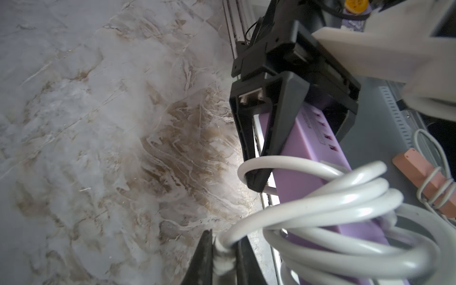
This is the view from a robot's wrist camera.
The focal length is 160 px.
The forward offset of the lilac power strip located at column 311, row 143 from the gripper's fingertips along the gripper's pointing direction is 3 centimetres.
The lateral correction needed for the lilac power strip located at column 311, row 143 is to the right.
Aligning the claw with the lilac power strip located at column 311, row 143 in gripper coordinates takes 6 centimetres to the right and 4 centimetres up.
